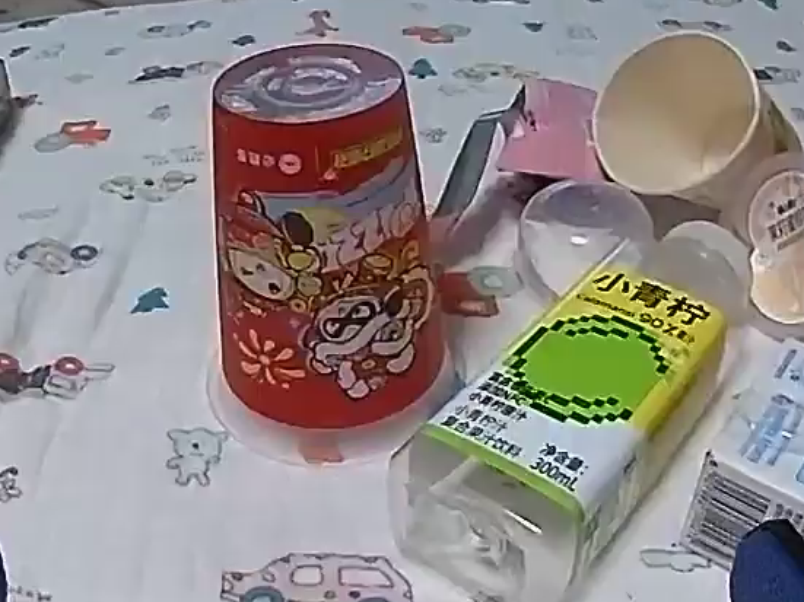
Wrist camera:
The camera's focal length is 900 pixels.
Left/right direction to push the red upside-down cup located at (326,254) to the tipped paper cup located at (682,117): right.
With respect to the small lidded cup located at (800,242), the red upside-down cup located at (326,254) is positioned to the left in the frame.
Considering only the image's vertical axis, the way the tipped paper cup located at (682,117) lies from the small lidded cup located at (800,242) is up.
